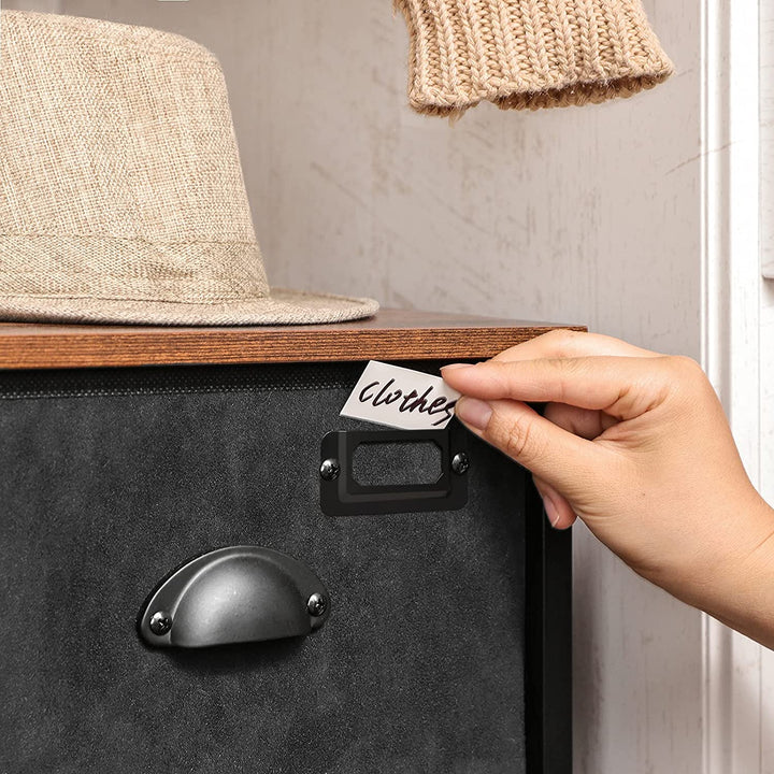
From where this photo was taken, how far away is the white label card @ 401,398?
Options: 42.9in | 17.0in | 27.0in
27.0in
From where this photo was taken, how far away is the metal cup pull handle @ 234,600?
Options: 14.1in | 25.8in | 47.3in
25.8in
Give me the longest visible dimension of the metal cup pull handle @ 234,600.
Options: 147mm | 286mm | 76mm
76mm
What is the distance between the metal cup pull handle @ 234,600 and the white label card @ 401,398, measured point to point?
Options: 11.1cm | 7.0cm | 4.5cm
11.1cm
